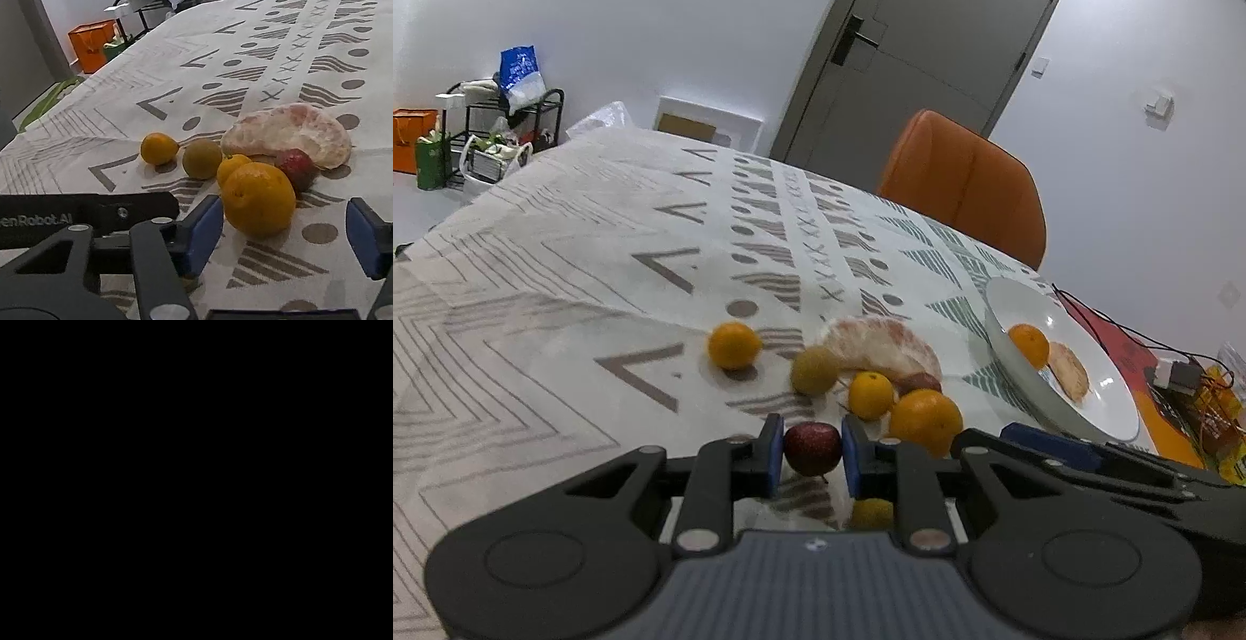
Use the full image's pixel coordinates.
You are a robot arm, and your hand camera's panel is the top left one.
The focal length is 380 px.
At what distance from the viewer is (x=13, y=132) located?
1583 mm

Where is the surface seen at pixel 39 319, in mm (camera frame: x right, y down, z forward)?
(-29, 28, 59)

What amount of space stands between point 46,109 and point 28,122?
0.162 metres

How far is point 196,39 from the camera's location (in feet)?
1.522

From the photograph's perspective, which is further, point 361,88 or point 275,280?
point 361,88

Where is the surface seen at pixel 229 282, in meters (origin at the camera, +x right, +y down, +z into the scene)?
(0.014, 0.062, 0.187)

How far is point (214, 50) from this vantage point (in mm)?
414

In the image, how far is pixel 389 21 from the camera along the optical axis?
1.090 ft

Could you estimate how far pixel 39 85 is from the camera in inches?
106.89

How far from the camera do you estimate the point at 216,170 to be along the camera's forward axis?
251 mm

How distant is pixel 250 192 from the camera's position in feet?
0.628

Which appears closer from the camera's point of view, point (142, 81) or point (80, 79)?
point (142, 81)

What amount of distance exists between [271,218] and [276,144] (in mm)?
66

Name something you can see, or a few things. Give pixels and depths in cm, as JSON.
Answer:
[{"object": "large orange", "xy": [258, 200], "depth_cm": 19.0}, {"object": "strawberry-like red fruit", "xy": [297, 166], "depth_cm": 20.8}]

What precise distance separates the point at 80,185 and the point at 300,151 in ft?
0.582

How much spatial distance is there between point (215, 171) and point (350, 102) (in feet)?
0.357

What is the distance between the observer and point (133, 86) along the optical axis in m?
0.409

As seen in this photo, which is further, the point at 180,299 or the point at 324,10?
the point at 324,10
